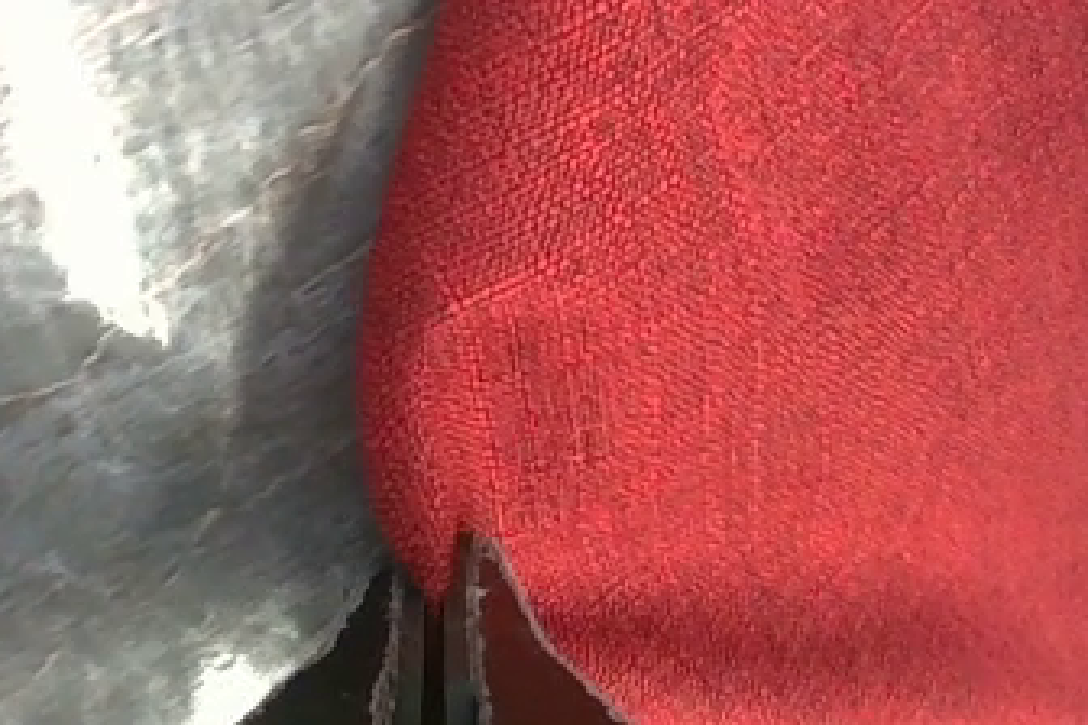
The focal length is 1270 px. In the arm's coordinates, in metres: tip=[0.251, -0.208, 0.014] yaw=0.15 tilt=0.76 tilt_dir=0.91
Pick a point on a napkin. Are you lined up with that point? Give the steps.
Napkin: pixel (824, 182)
Where the gripper would land if it went straight down: (411, 552)
Gap right in the picture ≈ 0.063 m
Gap up in the picture ≈ 0.038 m
Picture right, in the arm's axes = (cos(yaw), sin(yaw)) = (cos(0.15), sin(0.15)) = (0.989, 0.149)
Picture up, in the arm's axes = (-sin(yaw), cos(yaw)) = (-0.149, 0.989)
Move = gap right * picture right + gap up * picture up = 0.063 * (0.989, 0.149) + 0.038 * (-0.149, 0.989) = (0.057, 0.047) m
Goal = tip + move = (0.251, -0.208) + (0.057, 0.047) = (0.308, -0.161) m
Distance to move = sqrt(0.057^2 + 0.047^2) = 0.074 m
Lined up (within 0.02 m)? 0.074 >= 0.02, so no
